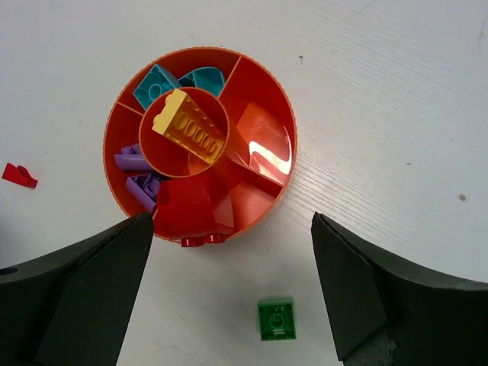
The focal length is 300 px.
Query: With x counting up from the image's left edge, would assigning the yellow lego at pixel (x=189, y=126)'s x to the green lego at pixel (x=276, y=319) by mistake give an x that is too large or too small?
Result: too small
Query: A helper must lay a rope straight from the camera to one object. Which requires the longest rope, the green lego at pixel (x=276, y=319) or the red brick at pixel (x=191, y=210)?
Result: the green lego
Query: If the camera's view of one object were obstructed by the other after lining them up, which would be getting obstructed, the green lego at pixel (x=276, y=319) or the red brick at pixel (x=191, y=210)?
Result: the green lego
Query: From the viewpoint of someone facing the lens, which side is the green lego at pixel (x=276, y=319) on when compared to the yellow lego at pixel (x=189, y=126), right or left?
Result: left
